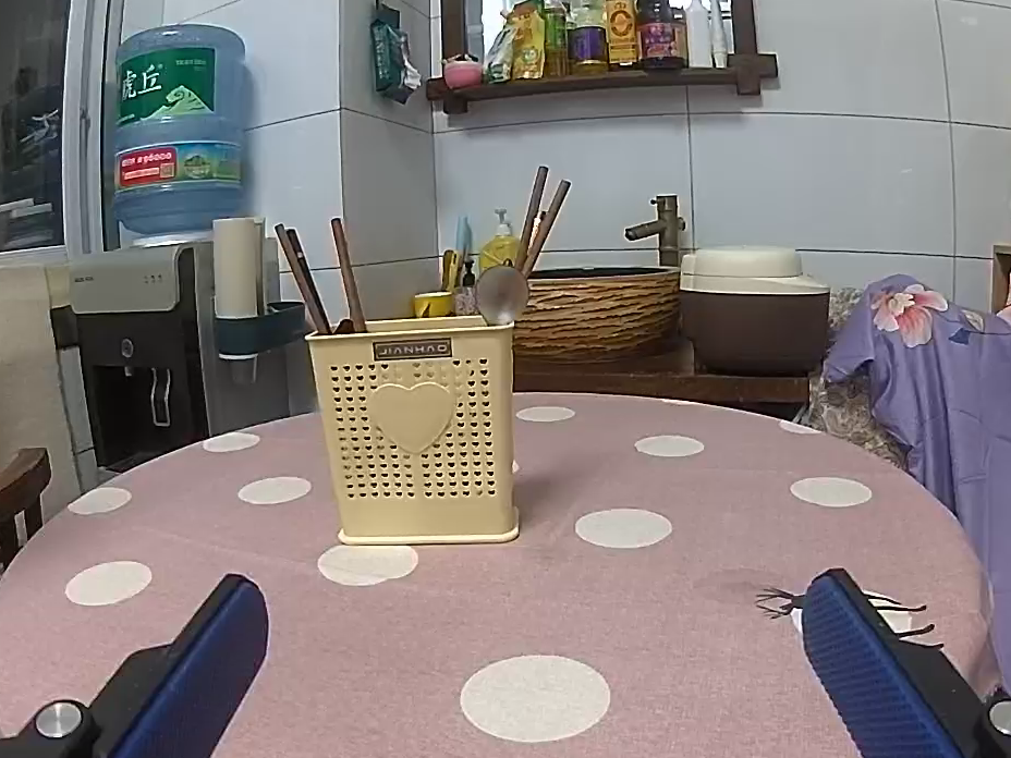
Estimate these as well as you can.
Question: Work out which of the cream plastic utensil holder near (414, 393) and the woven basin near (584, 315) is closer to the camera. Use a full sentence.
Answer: When the cream plastic utensil holder near (414, 393) and the woven basin near (584, 315) are compared by distance to the camera, the closer is the cream plastic utensil holder.

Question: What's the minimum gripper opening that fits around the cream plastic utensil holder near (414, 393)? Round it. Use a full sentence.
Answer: The cream plastic utensil holder near (414, 393) is approximately 0.13 m in width.

